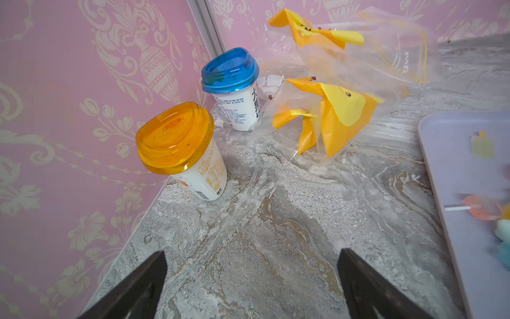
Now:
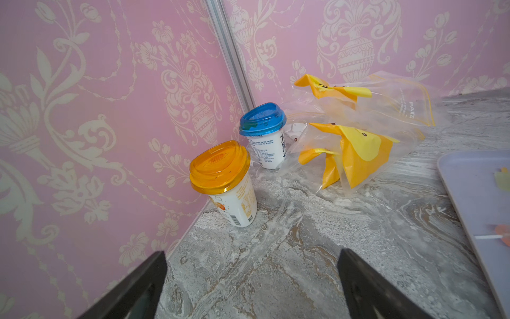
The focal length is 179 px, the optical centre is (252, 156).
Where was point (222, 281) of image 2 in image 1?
[190, 260]
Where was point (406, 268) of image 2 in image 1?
[375, 241]
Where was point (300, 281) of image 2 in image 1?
[271, 257]
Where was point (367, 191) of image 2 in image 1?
[344, 157]
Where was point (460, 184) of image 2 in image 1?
[437, 149]
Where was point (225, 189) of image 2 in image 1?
[184, 166]
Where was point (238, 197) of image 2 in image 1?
[201, 173]
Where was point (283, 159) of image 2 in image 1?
[256, 120]
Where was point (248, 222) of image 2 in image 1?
[216, 196]
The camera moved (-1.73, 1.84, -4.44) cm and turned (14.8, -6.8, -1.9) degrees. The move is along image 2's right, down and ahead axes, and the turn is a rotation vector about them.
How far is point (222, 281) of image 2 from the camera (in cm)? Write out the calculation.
In image 1: (190, 260)
Lens distortion: small, but non-square pixels can throw off triangulation
Depth by eye ~ 23.5 cm
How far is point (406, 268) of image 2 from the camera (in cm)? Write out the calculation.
In image 1: (375, 241)
Lens distortion: small, but non-square pixels can throw off triangulation
Depth by eye ~ 18.0 cm
